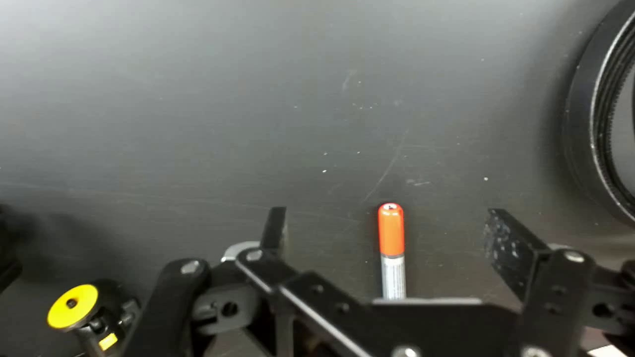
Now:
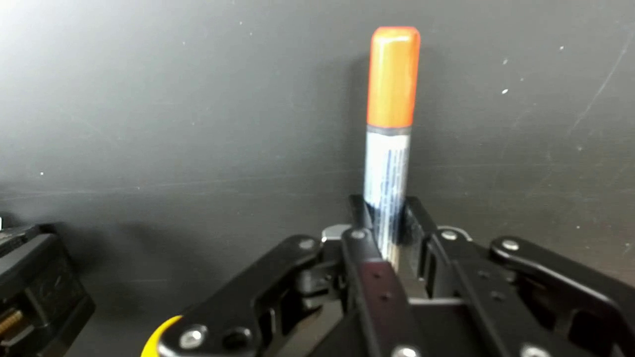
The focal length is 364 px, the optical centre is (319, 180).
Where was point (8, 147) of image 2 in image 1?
out of view
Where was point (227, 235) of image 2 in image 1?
[131, 233]
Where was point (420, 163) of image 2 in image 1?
[269, 206]
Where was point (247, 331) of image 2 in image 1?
on the gripper
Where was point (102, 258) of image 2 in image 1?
[33, 235]
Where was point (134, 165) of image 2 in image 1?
[70, 174]
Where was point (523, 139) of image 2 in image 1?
[334, 202]
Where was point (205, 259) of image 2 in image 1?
[112, 247]
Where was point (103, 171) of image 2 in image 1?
[45, 175]
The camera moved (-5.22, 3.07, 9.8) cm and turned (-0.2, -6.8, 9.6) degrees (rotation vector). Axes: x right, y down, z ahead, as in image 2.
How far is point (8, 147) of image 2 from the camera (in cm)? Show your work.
In image 1: out of view, so can't triangulate
Depth: about 18.9 cm
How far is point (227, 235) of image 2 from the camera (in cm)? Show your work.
In image 1: (131, 233)
Lens distortion: small
Corrected for the turn = (131, 233) rotated by (0.2, 6.8, -9.6) degrees = (193, 255)
Shift in x = 193 - 227 = -34 px
Pixels from centre = 193 - 319 = -126 px
Depth = (focal length * move right - pixels from centre * move ahead) / shift = (364 * (-5.22) - (-126) * 9.8) / (-34) = (-1900.08 - (-1234.8)) / (-34) = -665.28 / (-34) = 19.6 cm
